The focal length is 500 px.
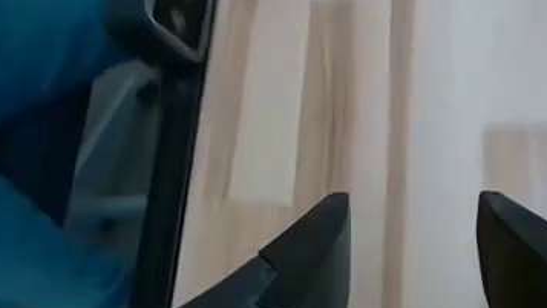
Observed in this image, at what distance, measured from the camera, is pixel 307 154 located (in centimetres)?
23.9

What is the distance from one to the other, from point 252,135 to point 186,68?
51 millimetres

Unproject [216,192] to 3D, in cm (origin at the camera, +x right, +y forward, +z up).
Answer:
(-2.6, 25.0, -1.8)

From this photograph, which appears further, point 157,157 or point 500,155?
point 157,157

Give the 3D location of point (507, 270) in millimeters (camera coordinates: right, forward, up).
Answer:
(40, 80, -20)

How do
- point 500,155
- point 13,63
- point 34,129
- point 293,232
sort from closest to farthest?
point 293,232
point 500,155
point 13,63
point 34,129

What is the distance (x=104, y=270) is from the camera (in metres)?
0.63

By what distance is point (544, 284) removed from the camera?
66 mm

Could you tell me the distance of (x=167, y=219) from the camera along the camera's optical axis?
9.97 inches

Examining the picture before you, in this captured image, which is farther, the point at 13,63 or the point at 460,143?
the point at 13,63

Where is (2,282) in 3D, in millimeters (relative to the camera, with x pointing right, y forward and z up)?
(-274, 576, -132)

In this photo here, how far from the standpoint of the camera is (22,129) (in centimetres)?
74.3

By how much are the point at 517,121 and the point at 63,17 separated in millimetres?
615

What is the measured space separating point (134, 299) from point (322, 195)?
0.10 metres

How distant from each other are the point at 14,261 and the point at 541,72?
572 millimetres

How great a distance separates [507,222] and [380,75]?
6.47 inches

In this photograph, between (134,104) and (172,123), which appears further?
(134,104)

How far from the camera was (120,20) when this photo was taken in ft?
0.76

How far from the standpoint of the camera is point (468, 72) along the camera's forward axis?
0.729 feet

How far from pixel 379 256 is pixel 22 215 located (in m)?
0.55

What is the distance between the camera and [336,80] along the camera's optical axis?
9.62 inches

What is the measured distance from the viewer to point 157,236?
9.96 inches

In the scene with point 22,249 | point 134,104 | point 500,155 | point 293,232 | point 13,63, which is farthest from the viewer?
point 134,104
